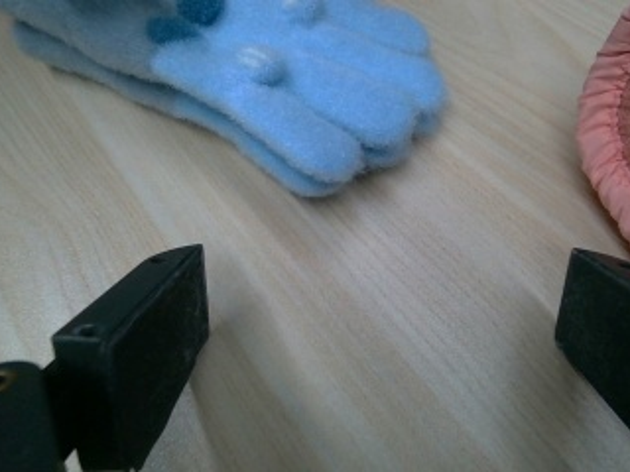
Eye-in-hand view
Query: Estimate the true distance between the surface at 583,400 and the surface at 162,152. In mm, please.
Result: I'd say 128 millimeters.
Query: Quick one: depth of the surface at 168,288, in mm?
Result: I'd say 70 millimeters.
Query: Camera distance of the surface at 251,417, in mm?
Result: Roughly 93 millimeters.
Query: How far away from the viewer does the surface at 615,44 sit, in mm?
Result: It's roughly 99 millimeters from the lens.
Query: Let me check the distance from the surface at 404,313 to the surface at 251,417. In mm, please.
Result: I get 42 millimeters.
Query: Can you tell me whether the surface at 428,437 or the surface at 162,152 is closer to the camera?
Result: It's the surface at 428,437.
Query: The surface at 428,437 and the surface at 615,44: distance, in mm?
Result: Straight line: 103 millimeters.
